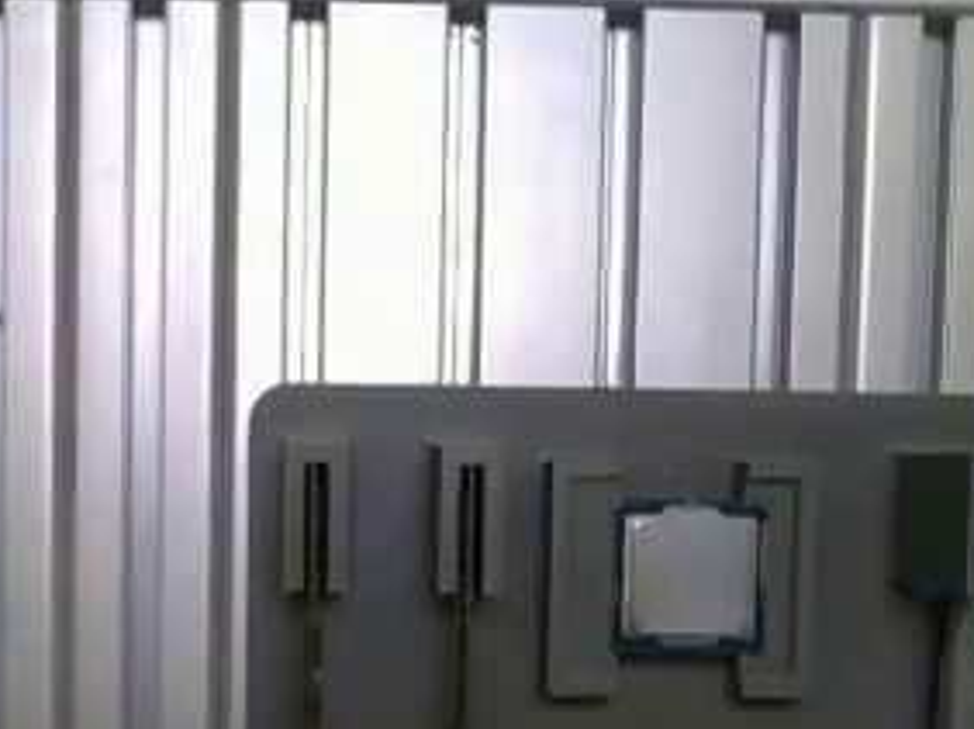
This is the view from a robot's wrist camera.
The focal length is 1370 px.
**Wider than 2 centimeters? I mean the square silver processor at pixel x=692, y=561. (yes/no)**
Yes

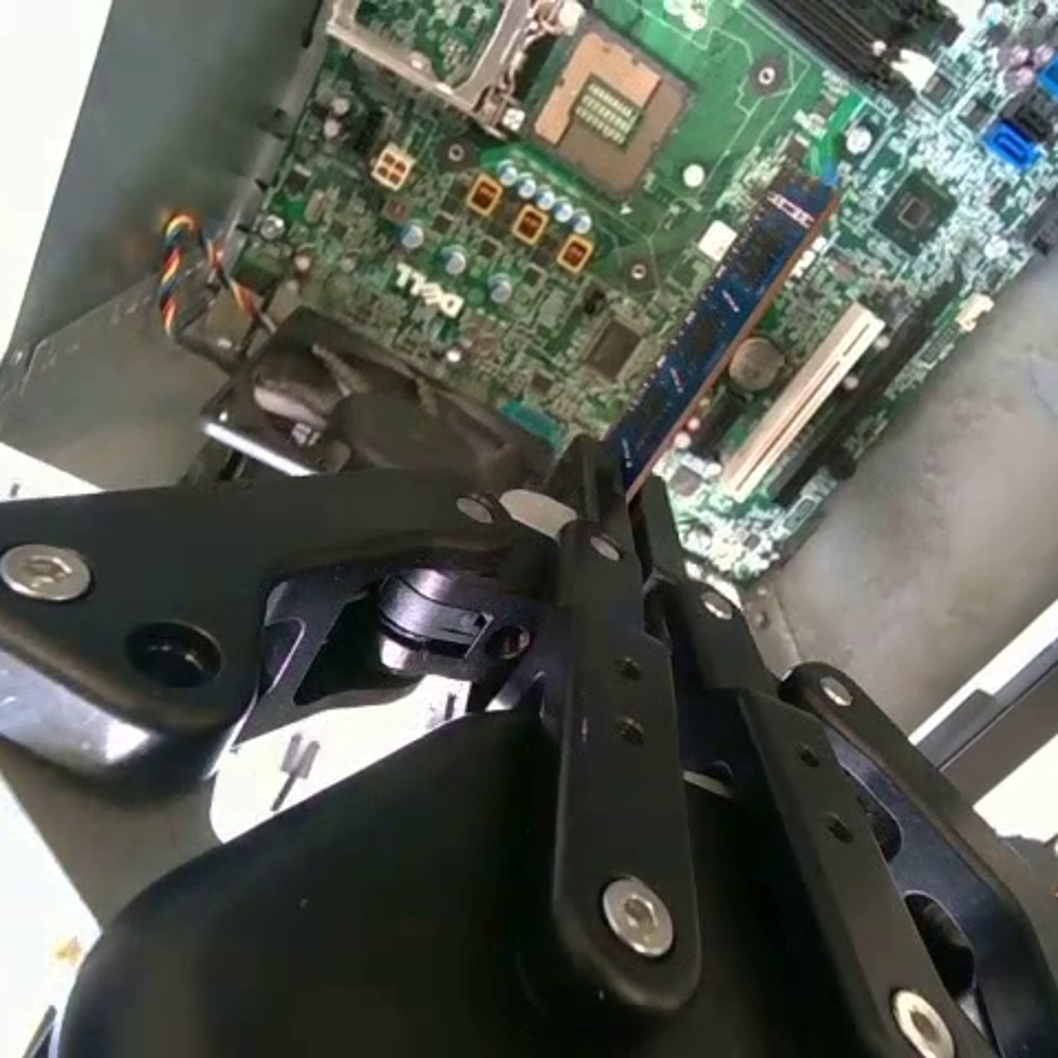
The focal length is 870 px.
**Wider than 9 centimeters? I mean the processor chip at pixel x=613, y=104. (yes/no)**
No

